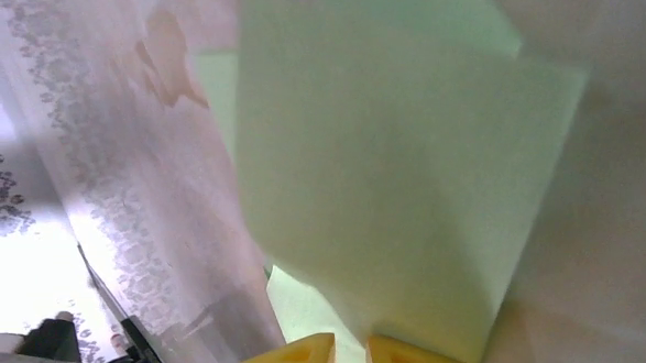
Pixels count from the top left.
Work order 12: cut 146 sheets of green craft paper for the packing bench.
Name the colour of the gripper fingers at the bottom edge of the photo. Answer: Yellow-orange
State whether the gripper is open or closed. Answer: The gripper looks slightly open, with a narrow gap between its fingertips.
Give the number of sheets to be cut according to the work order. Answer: 146 sheets
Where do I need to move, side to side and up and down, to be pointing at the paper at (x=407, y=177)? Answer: Right 0.008 meters, then up 0.046 meters.
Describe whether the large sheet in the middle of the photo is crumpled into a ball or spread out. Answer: Spread out
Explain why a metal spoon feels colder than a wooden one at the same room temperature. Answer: Metal conducts heat away from your hand faster than wood does.
